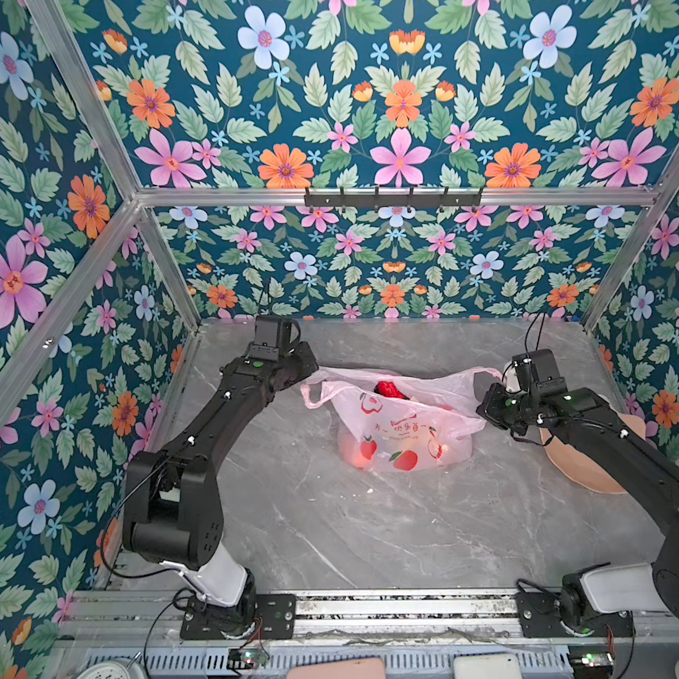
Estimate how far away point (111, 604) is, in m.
0.78
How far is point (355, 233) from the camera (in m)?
1.05
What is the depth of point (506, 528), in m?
0.86
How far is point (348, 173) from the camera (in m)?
0.92
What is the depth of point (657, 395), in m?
0.99
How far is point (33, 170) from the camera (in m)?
0.69
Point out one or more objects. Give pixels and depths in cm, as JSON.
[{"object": "black hook rail", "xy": [377, 200], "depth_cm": 93.9}]
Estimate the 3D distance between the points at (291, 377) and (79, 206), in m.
0.52
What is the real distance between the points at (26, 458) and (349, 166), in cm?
82.0
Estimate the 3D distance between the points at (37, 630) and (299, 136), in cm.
102.0
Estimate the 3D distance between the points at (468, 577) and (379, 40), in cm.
100.2
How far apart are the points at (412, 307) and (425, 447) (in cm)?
48.1
